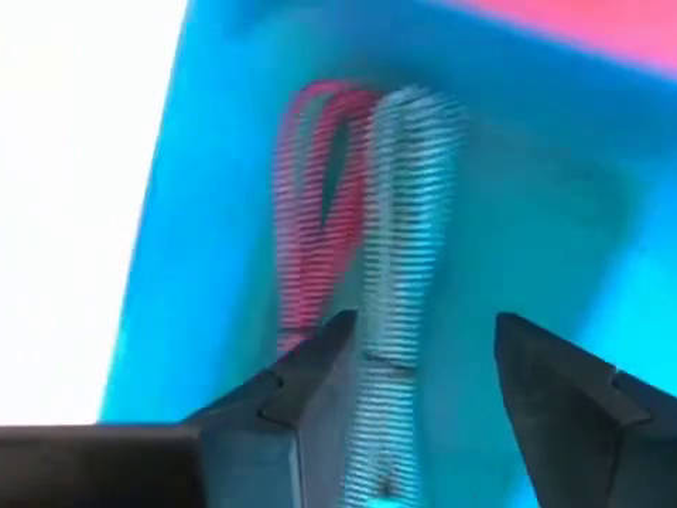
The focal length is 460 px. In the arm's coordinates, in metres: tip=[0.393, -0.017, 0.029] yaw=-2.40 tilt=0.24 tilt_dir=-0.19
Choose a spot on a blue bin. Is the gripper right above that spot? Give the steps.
Blue bin: at (646, 228)
Going straight down, the gripper lands at: (437, 297)
Gap right in the picture: about 0.060 m
Gap up in the picture: about 0.021 m
Picture right, in the arm's axes = (cos(yaw), sin(yaw)) = (cos(-2.40), sin(-2.40)) = (-0.737, -0.675)
Picture up, in the arm's axes = (-sin(yaw), cos(yaw)) = (0.675, -0.737)
Move = gap right * picture right + gap up * picture up = 0.060 * (-0.737, -0.675) + 0.021 * (0.675, -0.737) = (-0.030, -0.056) m
Goal = tip + move = (0.393, -0.017) + (-0.030, -0.056) = (0.363, -0.073) m
Length of the move = sqrt((-0.030)^2 + (-0.056)^2) = 0.064 m
Lined up (within 0.02 m)? 0.064 >= 0.02, so no
